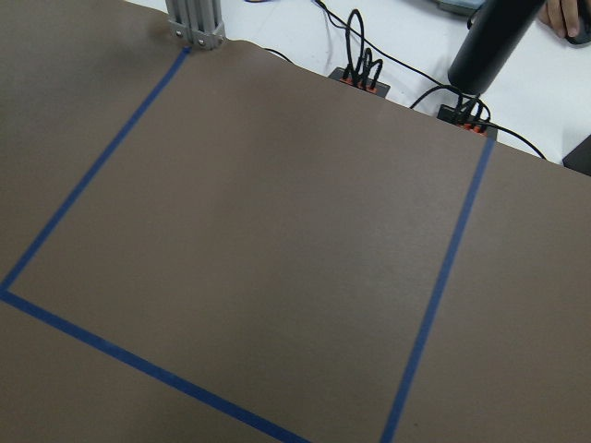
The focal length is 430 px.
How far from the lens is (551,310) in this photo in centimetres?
43.6

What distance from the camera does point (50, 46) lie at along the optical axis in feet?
1.788

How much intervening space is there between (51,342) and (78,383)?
48 millimetres

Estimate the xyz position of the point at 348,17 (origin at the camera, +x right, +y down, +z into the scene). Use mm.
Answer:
(92, -352, 741)

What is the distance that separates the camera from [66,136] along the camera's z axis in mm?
491

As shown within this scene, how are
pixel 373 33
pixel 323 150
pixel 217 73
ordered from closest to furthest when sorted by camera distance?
pixel 323 150
pixel 217 73
pixel 373 33

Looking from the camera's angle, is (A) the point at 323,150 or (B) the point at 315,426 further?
(A) the point at 323,150

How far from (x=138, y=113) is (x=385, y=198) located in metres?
0.309

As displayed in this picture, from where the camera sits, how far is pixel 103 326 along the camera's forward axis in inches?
15.96

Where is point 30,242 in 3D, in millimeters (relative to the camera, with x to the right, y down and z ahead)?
(-272, 23, 436)

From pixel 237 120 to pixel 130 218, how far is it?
0.556 feet

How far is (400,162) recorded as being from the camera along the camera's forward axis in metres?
0.500

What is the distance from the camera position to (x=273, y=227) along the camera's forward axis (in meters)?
0.458

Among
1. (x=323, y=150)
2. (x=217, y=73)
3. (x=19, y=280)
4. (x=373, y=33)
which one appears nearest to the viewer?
(x=19, y=280)

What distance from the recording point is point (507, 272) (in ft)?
1.478

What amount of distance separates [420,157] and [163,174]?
298mm

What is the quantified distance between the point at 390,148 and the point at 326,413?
0.300 metres

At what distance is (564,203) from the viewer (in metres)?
0.490

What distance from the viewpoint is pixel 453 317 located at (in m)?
0.428

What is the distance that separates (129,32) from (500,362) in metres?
0.588

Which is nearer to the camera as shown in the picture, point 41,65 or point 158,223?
point 158,223

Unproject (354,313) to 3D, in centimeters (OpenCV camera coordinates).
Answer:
(5.8, 9.3, 42.4)

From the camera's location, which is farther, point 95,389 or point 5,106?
point 5,106
